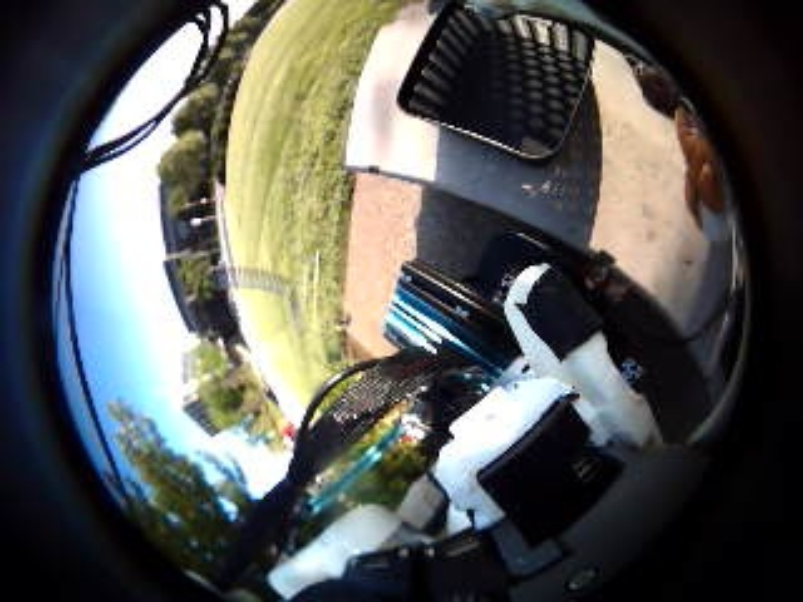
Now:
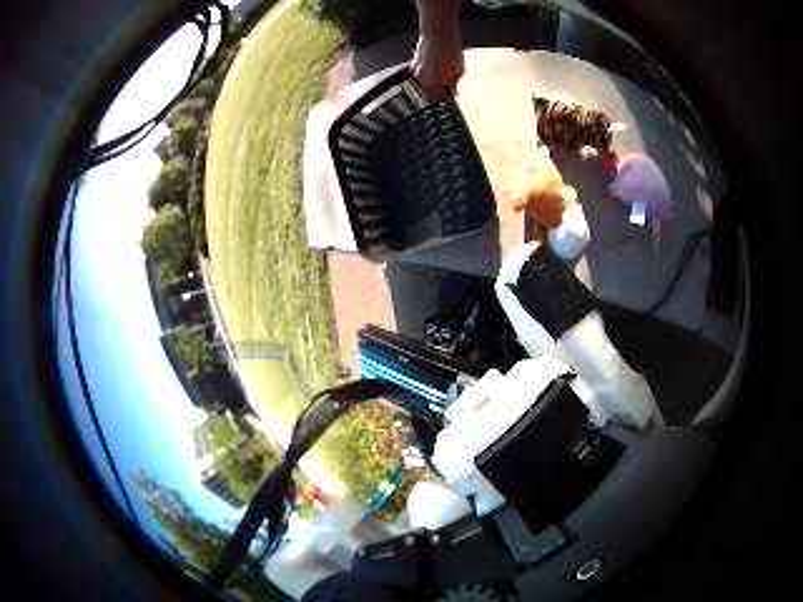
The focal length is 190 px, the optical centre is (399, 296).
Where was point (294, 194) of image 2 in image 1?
[330, 121]
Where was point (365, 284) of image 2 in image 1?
[388, 227]
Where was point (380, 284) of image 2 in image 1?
[406, 229]
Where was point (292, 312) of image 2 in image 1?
[302, 247]
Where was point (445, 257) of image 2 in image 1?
[524, 205]
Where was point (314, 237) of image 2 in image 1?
[355, 157]
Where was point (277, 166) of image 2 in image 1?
[316, 93]
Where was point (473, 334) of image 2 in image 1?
hidden
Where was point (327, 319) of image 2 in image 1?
[338, 261]
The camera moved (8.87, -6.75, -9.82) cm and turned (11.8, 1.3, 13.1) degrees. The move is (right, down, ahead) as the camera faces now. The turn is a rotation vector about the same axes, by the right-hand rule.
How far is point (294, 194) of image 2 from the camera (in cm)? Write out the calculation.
Match in image 1: (330, 121)
Lens distortion: too large to triangulate
Depth: about 150.8 cm
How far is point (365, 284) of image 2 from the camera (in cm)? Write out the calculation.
Match in image 1: (388, 227)
Lens distortion: small
Without the rotation = (388, 227) rotated by (-11.8, -1.3, -13.1) degrees = (374, 273)
Shift in y = 273 - 284 = -11 px
Pixels from centre = 273 - 296 = -23 px
Depth = (focal length * move down - pixels from centre * move ahead) / shift = (190 * (-6.75) - (-23) * (-9.82)) / (-11) = (-1282.5 - 225.86) / (-11) = -1508.36 / (-11) = 137.1 cm
